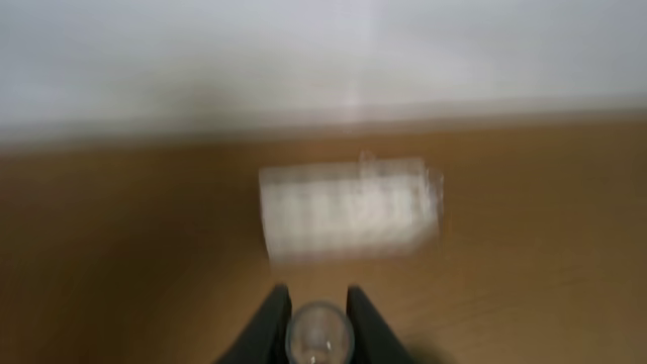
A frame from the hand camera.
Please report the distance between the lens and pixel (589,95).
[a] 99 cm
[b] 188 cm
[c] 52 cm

c

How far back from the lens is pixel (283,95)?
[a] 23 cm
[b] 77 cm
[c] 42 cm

c

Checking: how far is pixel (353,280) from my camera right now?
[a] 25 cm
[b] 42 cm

b

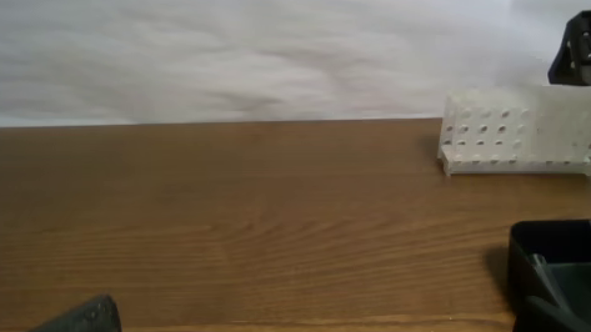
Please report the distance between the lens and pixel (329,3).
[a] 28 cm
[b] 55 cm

b

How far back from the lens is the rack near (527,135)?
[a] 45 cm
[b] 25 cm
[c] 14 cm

a

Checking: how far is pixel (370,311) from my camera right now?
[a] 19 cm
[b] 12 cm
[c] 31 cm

c

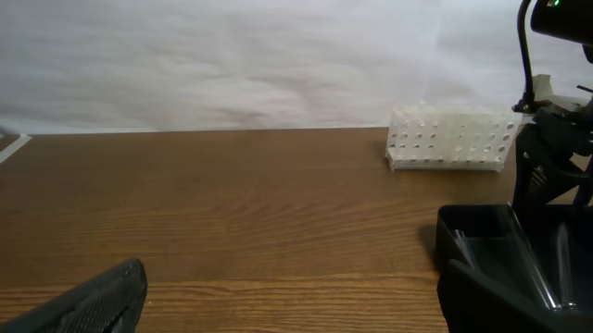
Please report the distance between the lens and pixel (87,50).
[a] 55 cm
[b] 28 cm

a

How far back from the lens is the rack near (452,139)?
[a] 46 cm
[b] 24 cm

a

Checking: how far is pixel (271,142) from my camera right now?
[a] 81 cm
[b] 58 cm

b

